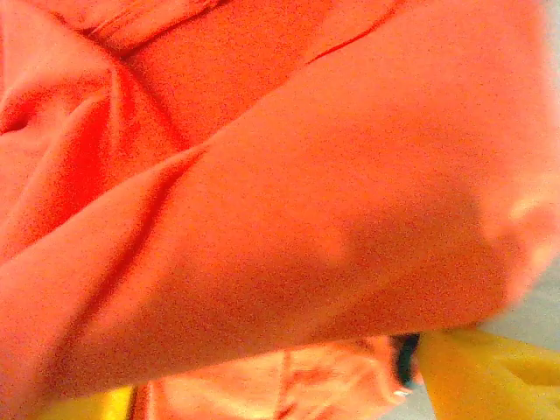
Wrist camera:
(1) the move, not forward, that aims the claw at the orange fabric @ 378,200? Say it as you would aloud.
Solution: right: two centimetres / up: four centimetres
